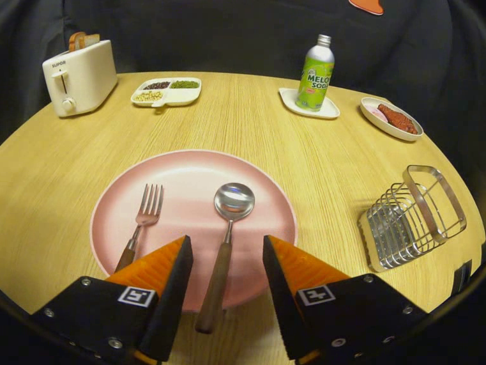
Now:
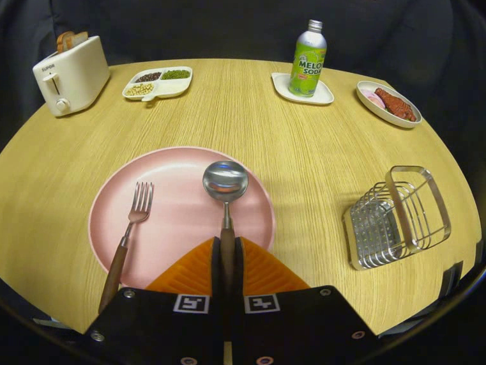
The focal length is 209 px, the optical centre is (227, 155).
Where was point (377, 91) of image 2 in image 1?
[380, 107]
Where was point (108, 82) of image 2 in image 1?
[115, 88]
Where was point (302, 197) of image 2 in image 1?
[317, 203]
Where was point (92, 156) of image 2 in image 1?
[97, 157]
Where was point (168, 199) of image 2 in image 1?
[179, 202]
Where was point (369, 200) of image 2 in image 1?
[382, 205]
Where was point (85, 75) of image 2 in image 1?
[95, 76]
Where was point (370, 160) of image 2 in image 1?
[378, 170]
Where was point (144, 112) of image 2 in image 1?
[152, 118]
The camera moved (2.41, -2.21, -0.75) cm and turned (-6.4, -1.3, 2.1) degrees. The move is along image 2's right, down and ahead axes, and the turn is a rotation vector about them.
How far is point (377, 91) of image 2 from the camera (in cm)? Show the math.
Same point in image 1: (380, 107)
Lens distortion: too large to triangulate
Estimated depth ≈ 42.4 cm
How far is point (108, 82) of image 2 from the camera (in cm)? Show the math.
Same point in image 1: (115, 88)
Lens distortion: too large to triangulate
Estimated depth ≈ 48.3 cm
